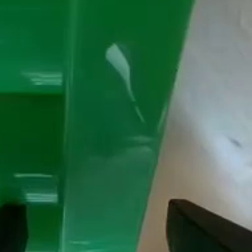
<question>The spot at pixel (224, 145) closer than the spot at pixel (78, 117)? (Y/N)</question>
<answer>N</answer>
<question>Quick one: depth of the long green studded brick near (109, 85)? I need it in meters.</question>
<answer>Looks like 0.080 m.</answer>
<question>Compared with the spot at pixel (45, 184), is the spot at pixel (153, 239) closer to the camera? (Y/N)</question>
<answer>N</answer>
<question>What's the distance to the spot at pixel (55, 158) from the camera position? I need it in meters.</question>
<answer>The camera is 0.090 m from the spot at pixel (55, 158).</answer>
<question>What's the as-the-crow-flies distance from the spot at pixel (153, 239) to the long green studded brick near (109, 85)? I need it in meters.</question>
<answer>About 0.093 m, straight-line.</answer>
